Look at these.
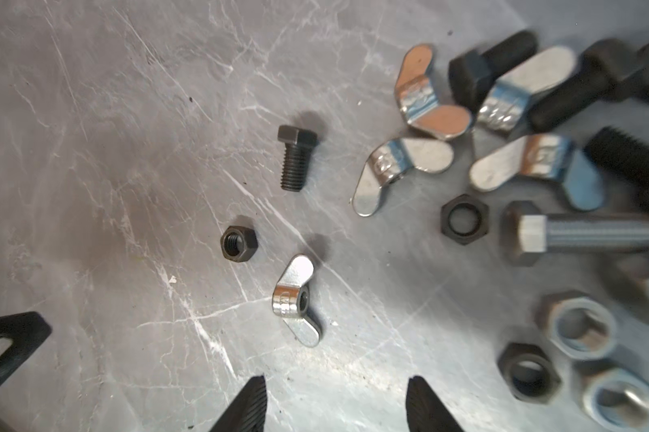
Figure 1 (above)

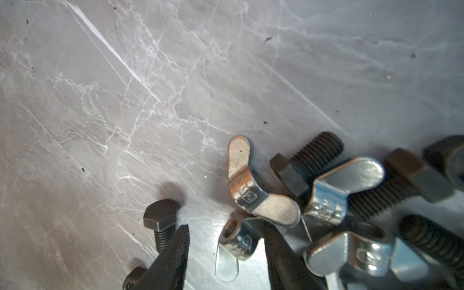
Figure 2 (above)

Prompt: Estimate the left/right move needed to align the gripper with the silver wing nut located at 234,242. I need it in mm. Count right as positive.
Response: 5

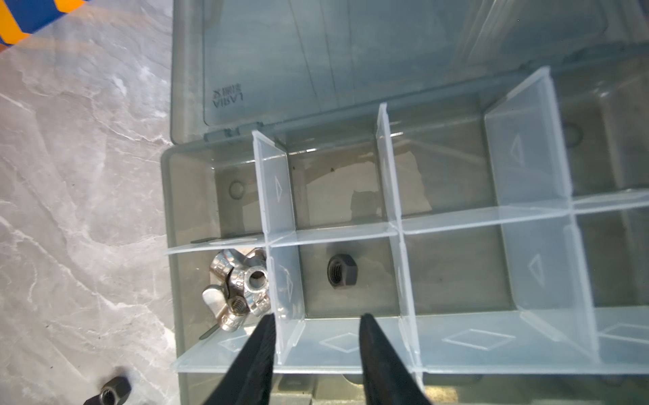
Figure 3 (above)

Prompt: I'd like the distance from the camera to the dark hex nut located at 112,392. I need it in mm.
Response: 208

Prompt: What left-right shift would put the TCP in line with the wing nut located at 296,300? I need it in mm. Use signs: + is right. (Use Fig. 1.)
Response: -21

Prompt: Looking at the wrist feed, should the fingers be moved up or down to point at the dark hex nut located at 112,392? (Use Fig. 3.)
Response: down

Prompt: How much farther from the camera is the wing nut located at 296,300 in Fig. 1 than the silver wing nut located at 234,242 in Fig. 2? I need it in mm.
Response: 62

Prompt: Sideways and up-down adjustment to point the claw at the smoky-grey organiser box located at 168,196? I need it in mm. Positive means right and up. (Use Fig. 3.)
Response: -99, 18

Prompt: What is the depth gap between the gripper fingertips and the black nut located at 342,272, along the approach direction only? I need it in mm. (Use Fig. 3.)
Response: 64

